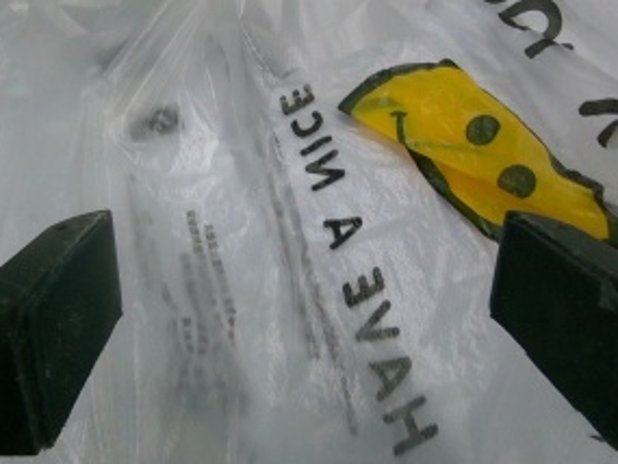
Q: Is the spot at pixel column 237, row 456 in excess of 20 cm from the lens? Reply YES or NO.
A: NO.
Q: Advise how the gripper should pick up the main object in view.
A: Pinch a loose fold of the thin plastic gently and lift slowly so it doesn't tear.
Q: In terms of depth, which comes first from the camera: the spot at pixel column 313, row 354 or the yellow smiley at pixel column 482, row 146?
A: The spot at pixel column 313, row 354.
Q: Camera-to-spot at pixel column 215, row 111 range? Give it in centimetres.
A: 19.0 cm.
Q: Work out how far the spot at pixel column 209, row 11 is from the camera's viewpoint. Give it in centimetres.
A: 19.1 cm.
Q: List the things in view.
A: Printed plastic bag, two black gripper fingers
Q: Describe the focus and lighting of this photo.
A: The photo is slightly soft and dimly lit, with muted colours and some sheen on the plastic.
